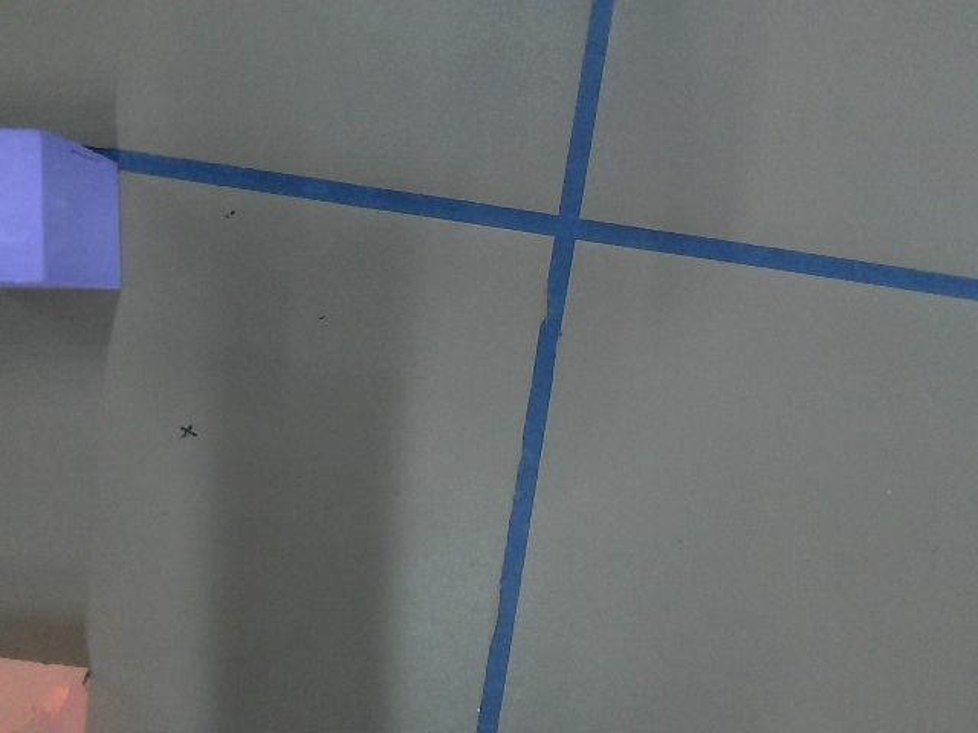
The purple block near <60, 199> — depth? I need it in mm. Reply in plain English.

Measured from the camera, the purple block near <60, 199> is 284 mm away.

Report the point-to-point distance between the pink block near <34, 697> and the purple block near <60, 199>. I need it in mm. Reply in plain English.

The Euclidean distance from the pink block near <34, 697> to the purple block near <60, 199> measures 221 mm.

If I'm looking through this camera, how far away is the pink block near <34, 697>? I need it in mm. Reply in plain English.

By my estimate, the pink block near <34, 697> is 316 mm from the camera.

